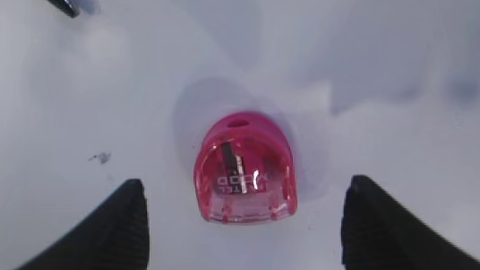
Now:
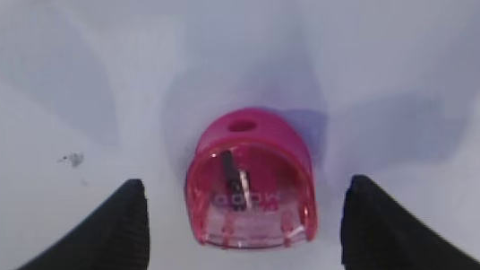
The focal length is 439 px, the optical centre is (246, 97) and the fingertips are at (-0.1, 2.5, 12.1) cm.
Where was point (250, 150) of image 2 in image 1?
[244, 142]
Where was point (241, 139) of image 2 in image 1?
[237, 133]
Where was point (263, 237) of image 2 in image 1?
[254, 213]
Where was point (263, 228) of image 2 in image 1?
[255, 206]
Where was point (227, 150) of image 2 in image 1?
[227, 141]
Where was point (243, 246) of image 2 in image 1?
[238, 221]
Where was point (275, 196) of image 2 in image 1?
[263, 177]
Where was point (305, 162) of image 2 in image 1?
[287, 151]
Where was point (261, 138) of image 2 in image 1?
[252, 131]
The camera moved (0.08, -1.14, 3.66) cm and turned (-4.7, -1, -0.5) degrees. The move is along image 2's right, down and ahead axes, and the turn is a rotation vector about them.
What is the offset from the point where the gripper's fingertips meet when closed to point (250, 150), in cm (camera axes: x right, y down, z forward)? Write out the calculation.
Match in image 1: (244, 142)
Lens distortion: small
Corrected for the turn = (244, 142) rotated by (4.7, 1, 0.5) degrees = (251, 106)
Parallax in y = 106 − 150 = -44 px
Pixels from centre = 106 − 97 = 9 px
Depth = (focal length × move down − pixels from centre × move ahead) ÷ parallax = (439 × (-1.14) − 9 × 3.66) ÷ (-44) = (-500.46 − 32.94) ÷ (-44) = -533.4 ÷ (-44) = 12.1 cm
Right of the camera = (x − centre x) × depth ÷ focal length = (250 − 246) × 12.1 ÷ 439 = 0.1 cm
Down from the camera = (y − centre y) × depth ÷ focal length = (150 − 97) × 12.1 ÷ 439 = 1.5 cm
From the fingertips = (right, down, depth) − fingertips = (0.1, 1.5, 12.1) − (-0.1, 2.5, 12.1) = (0.2, -1.0, 0.0) cm
If I closed now, would that point be between the fingertips? yes
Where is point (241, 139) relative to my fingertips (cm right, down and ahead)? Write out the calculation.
Match in image 1: (237, 133)
Lens distortion: small
Corrected for the turn = (237, 133) rotated by (4.7, 1, 0.5) degrees = (245, 97)
Parallax in y = 97 − 139 = -42 px
Pixels from centre = 97 − 97 = 0 px
Depth = (focal length × move down − pixels from centre × move ahead) ÷ parallax = (439 × (-1.14) − 0 × 3.66) ÷ (-42) = (-500.46 − 0) ÷ (-42) = -500.46 ÷ (-42) = 11.9 cm
Right of the camera = (x − centre x) × depth ÷ focal length = (241 − 246) × 11.9 ÷ 439 = -0.1 cm
Down from the camera = (y − centre y) × depth ÷ focal length = (139 − 97) × 11.9 ÷ 439 = 1.1 cm
From the fingertips = (right, down, depth) − fingertips = (-0.1, 1.1, 11.9) − (-0.1, 2.5, 12.1) = (0.0, -1.4, -0.2) cm
If I closed now, would that point be between the fingertips? maybe
